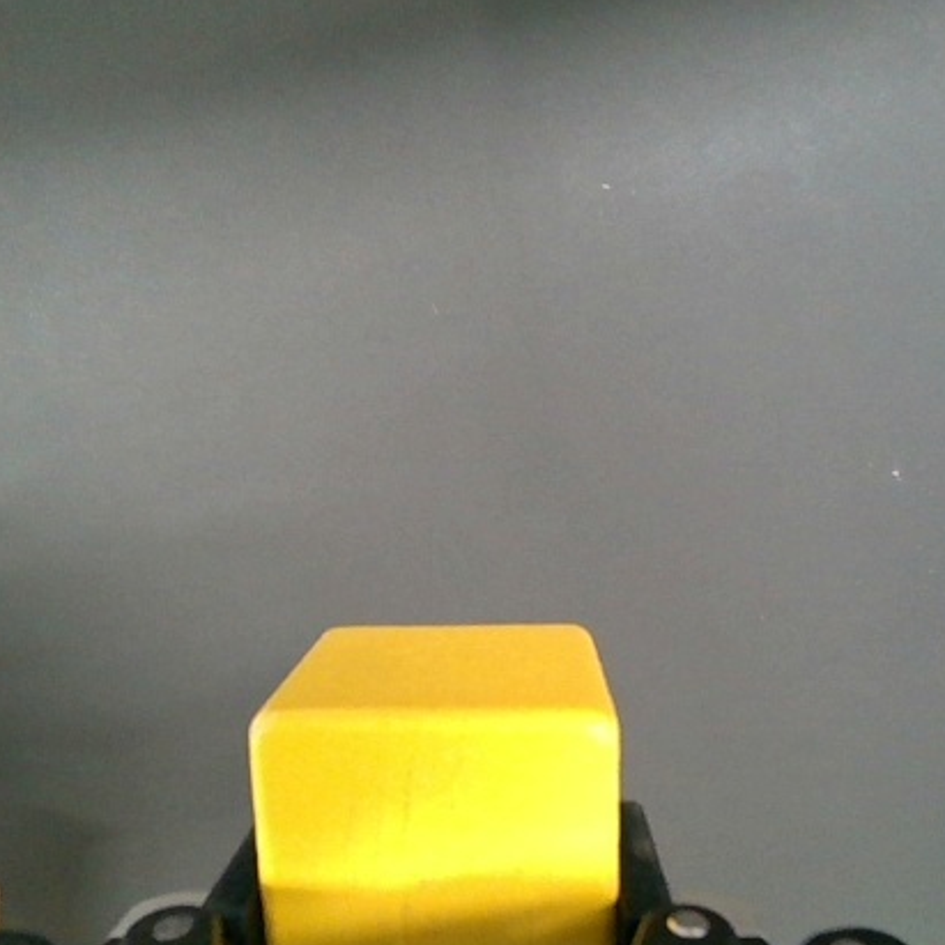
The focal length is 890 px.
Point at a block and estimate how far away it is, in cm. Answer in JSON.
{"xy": [438, 762], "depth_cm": 12.2}
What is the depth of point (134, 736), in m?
0.625
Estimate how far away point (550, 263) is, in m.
0.546
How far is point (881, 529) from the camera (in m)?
0.577
